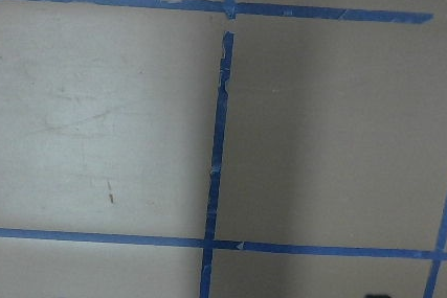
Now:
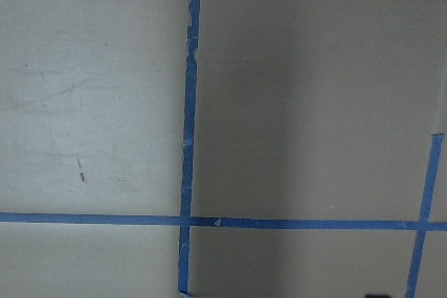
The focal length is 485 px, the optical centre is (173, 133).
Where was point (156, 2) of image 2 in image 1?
[191, 34]
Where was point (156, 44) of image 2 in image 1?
[189, 74]
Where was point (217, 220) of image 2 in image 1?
[240, 243]
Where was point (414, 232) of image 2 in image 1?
[429, 261]
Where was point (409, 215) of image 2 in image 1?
[426, 245]
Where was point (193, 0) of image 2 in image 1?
[227, 33]
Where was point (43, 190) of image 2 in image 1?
[72, 210]
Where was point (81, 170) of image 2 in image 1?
[110, 192]
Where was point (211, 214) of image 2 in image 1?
[235, 238]
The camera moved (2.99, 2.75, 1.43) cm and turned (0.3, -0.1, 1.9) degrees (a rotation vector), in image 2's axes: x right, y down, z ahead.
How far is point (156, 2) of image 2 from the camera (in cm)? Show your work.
In image 1: (191, 34)
Lens distortion: small
Corrected for the turn = (191, 34) rotated by (-0.3, 0.1, -1.9) degrees = (189, 36)
Disparity in y = 36 - 2 = 34 px
Pixels from centre = 36 - 133 = -97 px
Depth = (focal length * move down - pixels from centre * move ahead) / disparity = (485 * 2.75 - (-97) * 1.43) / 34 = (1333.75 - (-138.71)) / 34 = 1472.46 / 34 = 43.3 cm
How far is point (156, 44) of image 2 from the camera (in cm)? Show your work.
In image 1: (189, 74)
Lens distortion: small
Corrected for the turn = (189, 74) rotated by (-0.3, 0.1, -1.9) degrees = (188, 76)
Disparity in x = 188 - 156 = 32 px
Pixels from centre = 188 - 173 = 15 px
Depth = (focal length * move right - pixels from centre * move ahead) / disparity = (485 * 2.99 - 15 * 1.43) / 32 = (1450.15 - 21.45) / 32 = 1428.7 / 32 = 44.6 cm
